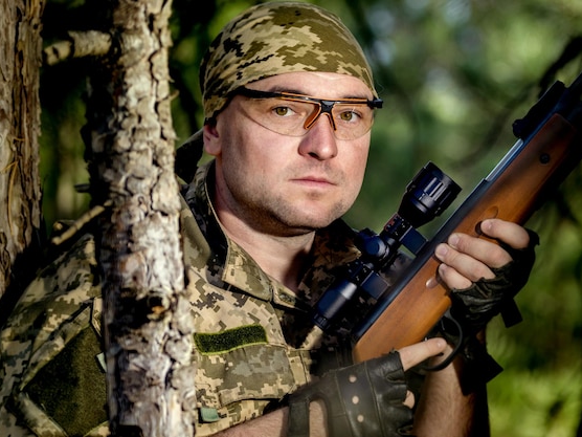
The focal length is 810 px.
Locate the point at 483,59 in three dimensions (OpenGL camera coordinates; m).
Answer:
(1.14, 0.95, -4.81)

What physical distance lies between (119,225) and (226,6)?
2302 mm

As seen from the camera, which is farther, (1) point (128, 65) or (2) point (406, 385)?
(2) point (406, 385)

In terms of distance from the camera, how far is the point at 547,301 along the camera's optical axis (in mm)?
4038

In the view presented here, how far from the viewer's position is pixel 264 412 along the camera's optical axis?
2676 millimetres

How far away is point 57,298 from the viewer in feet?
8.11

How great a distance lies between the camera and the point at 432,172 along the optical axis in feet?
9.20

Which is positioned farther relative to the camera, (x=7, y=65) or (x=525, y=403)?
(x=525, y=403)

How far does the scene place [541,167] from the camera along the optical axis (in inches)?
106

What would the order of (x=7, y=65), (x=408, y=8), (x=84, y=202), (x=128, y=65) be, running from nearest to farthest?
(x=128, y=65)
(x=7, y=65)
(x=84, y=202)
(x=408, y=8)

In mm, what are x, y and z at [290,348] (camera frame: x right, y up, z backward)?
(-2, -451, -2819)

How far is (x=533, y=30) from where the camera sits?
14.9 ft

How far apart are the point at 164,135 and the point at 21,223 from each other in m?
1.17

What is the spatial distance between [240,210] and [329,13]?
83 cm

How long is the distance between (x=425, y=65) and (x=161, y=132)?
11.4 feet

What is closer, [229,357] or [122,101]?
[122,101]

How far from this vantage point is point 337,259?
3.16 metres

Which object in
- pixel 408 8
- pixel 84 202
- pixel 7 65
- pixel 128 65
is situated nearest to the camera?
pixel 128 65

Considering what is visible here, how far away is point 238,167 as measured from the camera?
9.46ft

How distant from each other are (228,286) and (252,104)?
0.64 m

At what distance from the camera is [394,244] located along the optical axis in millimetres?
2819

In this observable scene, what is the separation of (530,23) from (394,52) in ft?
2.61

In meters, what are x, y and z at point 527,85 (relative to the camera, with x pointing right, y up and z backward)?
(1.29, 0.73, -4.42)
